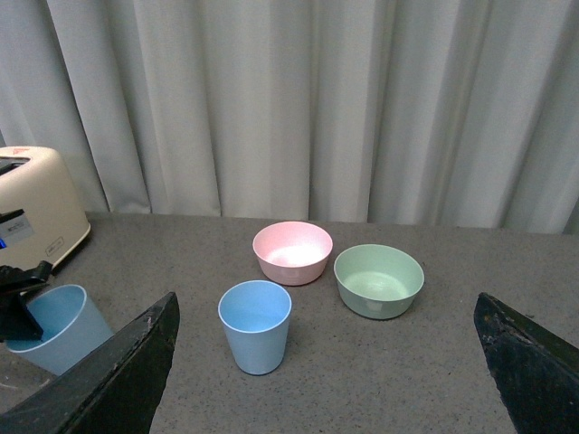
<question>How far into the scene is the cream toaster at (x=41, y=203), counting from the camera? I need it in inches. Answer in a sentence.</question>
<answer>The z-distance from the camera to the cream toaster at (x=41, y=203) is 20.4 inches.</answer>
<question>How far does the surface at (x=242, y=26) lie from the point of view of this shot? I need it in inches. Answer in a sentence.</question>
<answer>The surface at (x=242, y=26) sits 20.5 inches from the camera.</answer>
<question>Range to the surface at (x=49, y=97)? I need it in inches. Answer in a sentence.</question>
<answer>The range from the camera to the surface at (x=49, y=97) is 23.2 inches.</answer>
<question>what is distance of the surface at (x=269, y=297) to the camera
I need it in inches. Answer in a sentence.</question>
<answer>The estimated depth of the surface at (x=269, y=297) from the camera is 16.4 inches.</answer>
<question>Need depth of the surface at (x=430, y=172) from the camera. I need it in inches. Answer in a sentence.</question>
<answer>In camera coordinates, the surface at (x=430, y=172) has a depth of 25.0 inches.</answer>
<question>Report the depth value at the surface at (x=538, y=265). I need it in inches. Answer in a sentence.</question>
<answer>The depth at the surface at (x=538, y=265) is 22.3 inches.</answer>
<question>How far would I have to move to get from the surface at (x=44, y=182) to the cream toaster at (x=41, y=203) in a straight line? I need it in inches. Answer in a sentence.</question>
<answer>The surface at (x=44, y=182) and the cream toaster at (x=41, y=203) sit about 1.3 inches from each other.</answer>
